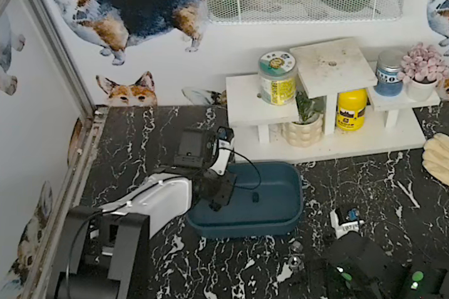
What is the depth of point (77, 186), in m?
1.11
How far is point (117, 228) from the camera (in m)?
0.52
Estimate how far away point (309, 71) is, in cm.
98.8
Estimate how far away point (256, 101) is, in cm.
103.3
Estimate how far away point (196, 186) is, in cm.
74.4
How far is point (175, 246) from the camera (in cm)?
98.2
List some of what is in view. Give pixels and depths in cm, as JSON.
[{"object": "teal plastic storage box", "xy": [266, 199], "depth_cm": 105.4}, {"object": "pink flower pot", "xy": [421, 70], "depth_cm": 94.6}, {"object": "woven pot green plant", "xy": [307, 131], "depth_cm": 108.1}, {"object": "yellow can", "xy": [352, 104], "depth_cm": 109.5}, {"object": "white tiered display shelf", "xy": [337, 106], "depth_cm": 109.9}]
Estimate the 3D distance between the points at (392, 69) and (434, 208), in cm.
32.4
